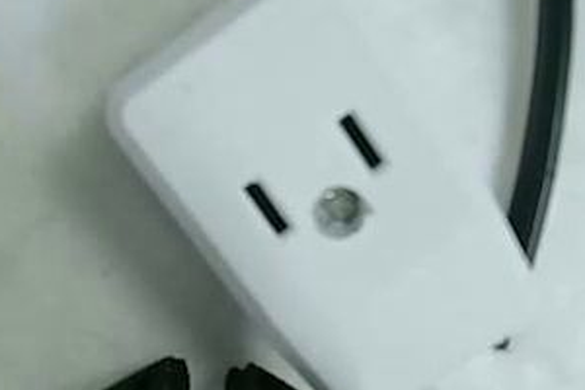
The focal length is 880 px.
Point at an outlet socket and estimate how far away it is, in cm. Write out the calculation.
Position in the image: (330, 213)
Edges: (215, 268), (432, 126)
Apparent size = √((432 - 215)² + (268 - 126)²) = 259 px
Physical size ≈ 3.2 cm
Depth = focal length × physical size / apparent size = 880 × 3.2 / 259 = 10.9 cm
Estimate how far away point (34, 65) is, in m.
0.12
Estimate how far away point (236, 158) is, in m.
0.11
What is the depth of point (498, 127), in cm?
12.2
